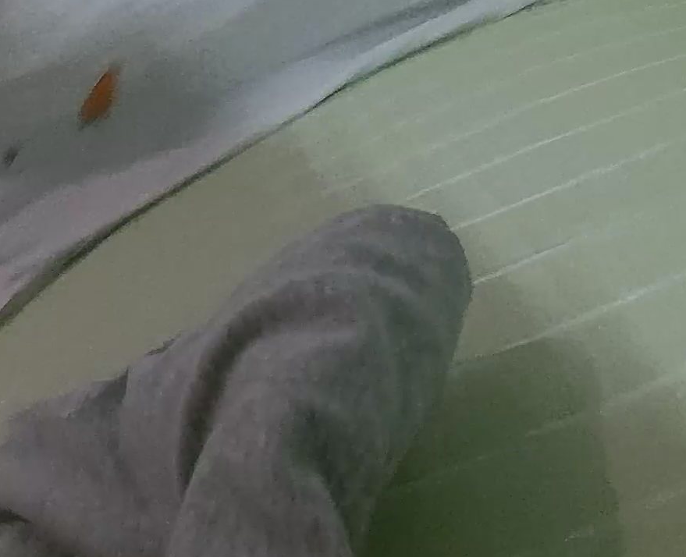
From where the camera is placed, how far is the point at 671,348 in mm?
208

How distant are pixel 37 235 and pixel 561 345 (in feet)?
1.548

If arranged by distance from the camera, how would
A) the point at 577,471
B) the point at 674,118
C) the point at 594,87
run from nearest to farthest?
1. the point at 577,471
2. the point at 674,118
3. the point at 594,87

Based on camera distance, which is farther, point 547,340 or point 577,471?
point 547,340

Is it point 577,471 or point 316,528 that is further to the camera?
point 577,471

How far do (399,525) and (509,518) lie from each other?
0.138ft

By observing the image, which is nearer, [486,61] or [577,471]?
[577,471]

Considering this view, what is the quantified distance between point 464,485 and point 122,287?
1.006 feet

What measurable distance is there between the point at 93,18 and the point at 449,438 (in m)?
0.439

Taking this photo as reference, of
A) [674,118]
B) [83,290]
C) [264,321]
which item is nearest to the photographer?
[264,321]

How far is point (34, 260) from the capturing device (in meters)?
0.489

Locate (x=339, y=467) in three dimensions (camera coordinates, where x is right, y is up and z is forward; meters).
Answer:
(0.000, -0.032, 0.095)

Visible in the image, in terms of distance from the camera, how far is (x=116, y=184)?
0.498 meters

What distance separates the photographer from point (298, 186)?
16.09 inches

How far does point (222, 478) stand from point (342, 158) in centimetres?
35.1

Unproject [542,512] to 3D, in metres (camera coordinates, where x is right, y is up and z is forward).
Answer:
(0.072, -0.077, 0.181)

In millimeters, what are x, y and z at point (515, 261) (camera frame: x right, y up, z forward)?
(85, 11, 277)

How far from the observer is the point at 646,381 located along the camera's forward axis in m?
0.203

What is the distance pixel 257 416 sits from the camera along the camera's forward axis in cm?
9.4

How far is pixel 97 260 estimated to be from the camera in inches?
18.33

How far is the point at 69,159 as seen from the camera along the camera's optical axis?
0.492 m

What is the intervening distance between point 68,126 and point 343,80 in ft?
0.825

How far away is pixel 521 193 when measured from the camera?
0.312m
